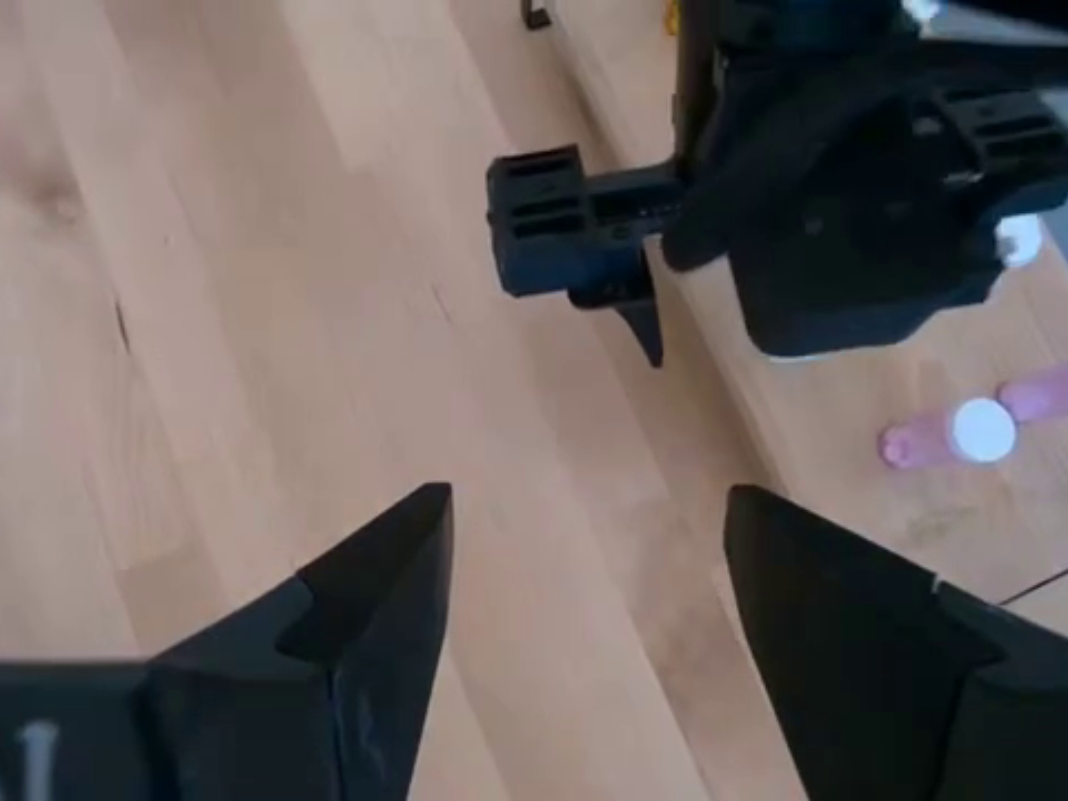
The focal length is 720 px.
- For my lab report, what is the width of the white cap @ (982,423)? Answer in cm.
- 2.8 cm
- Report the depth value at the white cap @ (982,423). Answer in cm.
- 29.3 cm
